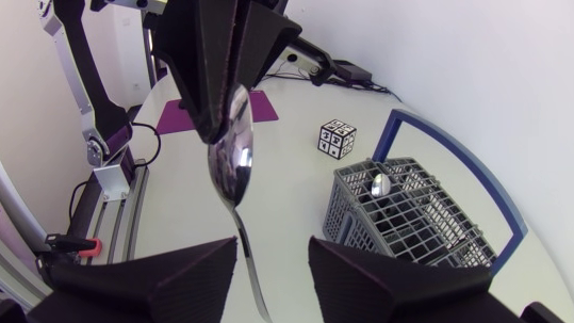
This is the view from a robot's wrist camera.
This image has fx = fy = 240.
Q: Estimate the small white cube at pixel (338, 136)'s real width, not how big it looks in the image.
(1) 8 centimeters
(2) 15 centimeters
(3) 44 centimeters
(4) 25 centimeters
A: 1
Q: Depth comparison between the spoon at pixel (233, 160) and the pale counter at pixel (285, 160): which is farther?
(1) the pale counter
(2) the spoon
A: 1
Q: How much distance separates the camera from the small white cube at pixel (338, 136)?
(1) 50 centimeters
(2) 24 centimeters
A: 1
